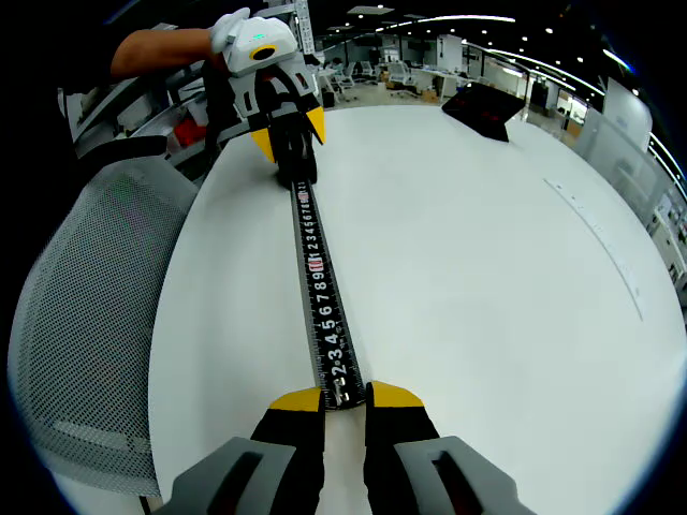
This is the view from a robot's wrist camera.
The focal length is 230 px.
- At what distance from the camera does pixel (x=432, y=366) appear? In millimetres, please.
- Somewhere near 130 millimetres.
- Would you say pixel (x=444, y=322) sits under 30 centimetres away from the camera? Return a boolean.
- true
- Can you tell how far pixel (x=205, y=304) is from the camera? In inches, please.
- It's 6.8 inches away.
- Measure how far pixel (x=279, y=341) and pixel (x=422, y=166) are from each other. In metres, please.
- 0.268 metres or so.
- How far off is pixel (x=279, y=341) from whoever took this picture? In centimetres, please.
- Its depth is about 14.9 centimetres.
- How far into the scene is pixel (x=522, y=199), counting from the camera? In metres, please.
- That's 0.222 metres.
